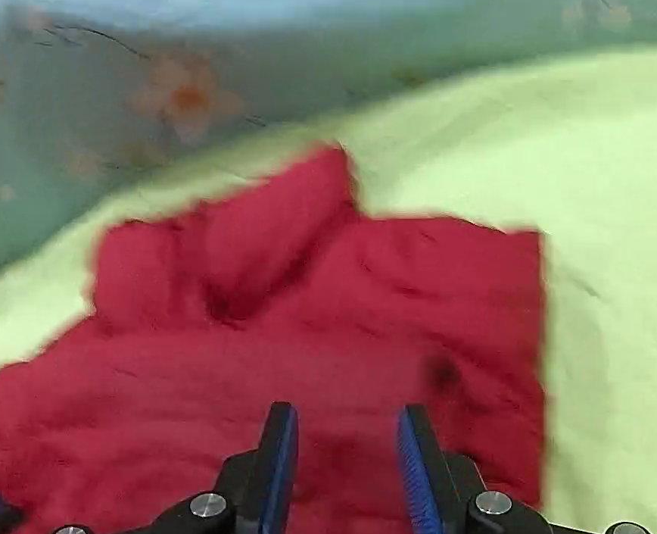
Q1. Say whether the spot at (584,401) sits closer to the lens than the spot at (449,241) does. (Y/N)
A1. Y.

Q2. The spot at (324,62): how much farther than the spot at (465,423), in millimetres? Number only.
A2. 198

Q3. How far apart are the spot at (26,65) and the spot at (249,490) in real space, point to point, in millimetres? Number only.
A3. 471

